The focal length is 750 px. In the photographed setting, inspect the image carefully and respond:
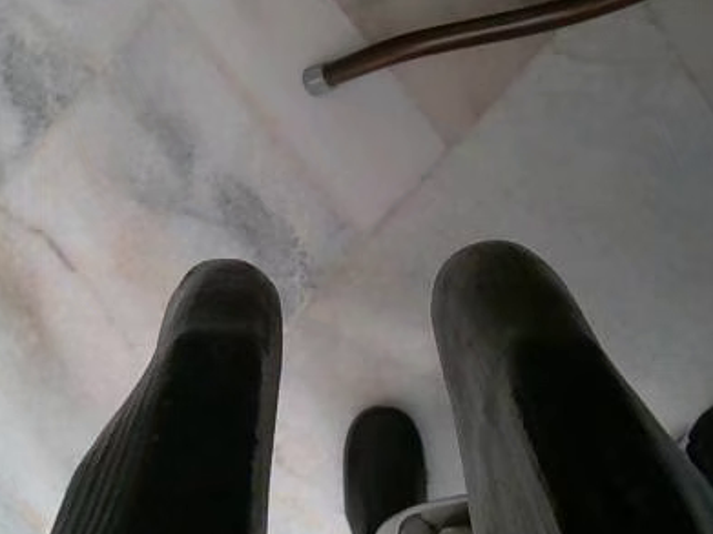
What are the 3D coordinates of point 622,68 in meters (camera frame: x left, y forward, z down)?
(-0.247, 0.703, -0.185)

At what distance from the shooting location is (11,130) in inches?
26.46

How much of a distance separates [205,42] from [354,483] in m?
0.419

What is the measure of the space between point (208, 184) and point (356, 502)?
30.7 centimetres

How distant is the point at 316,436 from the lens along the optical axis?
2.184 ft

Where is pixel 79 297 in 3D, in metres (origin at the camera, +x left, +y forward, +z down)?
(0.252, 0.664, 0.028)

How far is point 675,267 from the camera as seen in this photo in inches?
27.30

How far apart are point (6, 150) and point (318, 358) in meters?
0.347

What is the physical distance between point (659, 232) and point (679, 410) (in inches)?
6.37

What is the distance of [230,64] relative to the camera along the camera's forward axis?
68.6 cm

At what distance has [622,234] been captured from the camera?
69.3 centimetres

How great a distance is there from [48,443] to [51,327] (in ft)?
0.343

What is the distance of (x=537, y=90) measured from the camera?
27.46 inches

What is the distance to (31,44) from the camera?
2.228 ft

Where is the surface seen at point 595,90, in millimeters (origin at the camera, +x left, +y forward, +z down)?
(-221, 700, -164)

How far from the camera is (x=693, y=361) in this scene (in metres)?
0.689

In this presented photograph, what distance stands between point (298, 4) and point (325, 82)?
0.089m

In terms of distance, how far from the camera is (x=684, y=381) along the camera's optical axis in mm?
688
